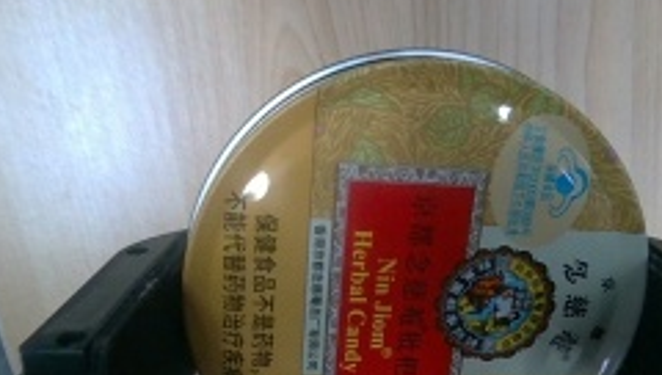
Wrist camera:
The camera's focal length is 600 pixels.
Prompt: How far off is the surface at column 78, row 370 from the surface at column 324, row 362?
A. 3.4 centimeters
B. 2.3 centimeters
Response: A. 3.4 centimeters

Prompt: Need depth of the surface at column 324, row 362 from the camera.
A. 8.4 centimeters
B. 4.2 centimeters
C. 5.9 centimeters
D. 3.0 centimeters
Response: A. 8.4 centimeters

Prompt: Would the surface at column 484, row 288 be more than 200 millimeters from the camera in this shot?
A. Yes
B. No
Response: B. No

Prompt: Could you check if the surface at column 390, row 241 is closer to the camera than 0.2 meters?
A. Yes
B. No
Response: A. Yes

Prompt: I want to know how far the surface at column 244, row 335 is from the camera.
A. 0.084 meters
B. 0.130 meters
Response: A. 0.084 meters

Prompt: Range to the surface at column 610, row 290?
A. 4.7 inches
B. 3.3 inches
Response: B. 3.3 inches

